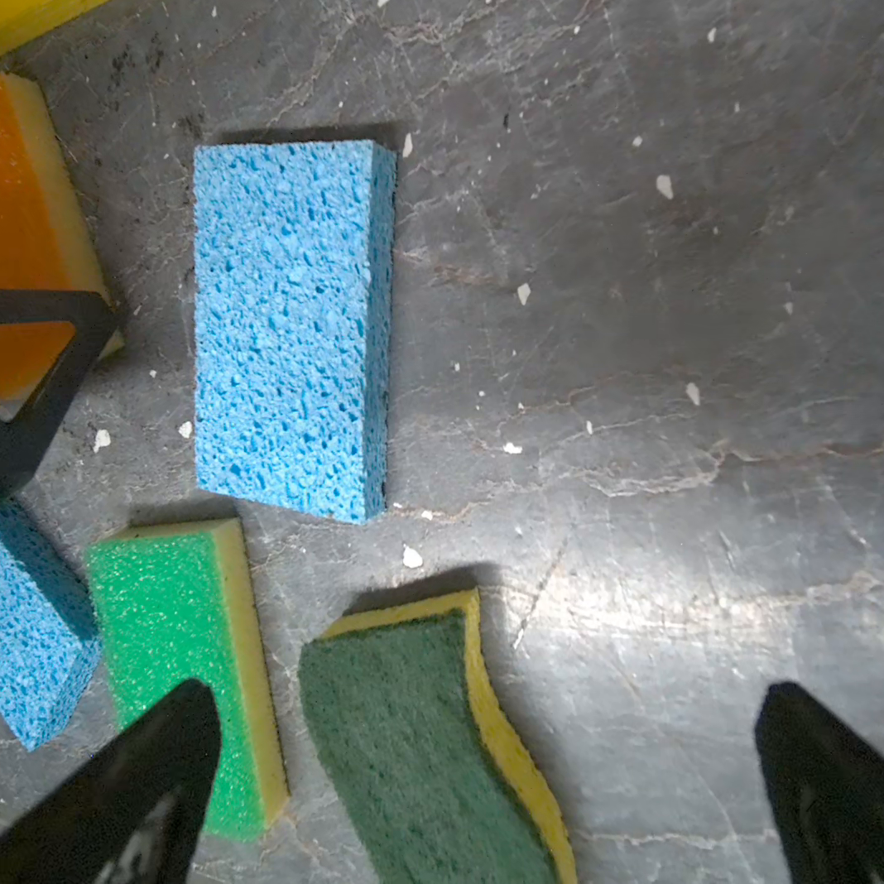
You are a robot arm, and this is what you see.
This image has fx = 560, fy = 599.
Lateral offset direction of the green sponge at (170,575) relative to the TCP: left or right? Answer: To bring the tool in line with the green sponge at (170,575), nudge it left.
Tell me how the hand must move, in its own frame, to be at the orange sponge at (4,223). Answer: Using the gripper's own axes, the move from the fingertips to the orange sponge at (4,223) is 19.9 cm to the left, 4.0 cm up and 17.7 cm forward.
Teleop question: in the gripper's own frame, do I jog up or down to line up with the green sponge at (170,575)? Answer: For pointing at the green sponge at (170,575), the required vertical shift in the gripper frame is down.
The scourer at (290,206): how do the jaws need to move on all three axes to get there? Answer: The hand-frame displacement from the fingertips to the scourer at (290,206) is 6.5 cm to the left, 5.4 cm up and 13.4 cm forward.
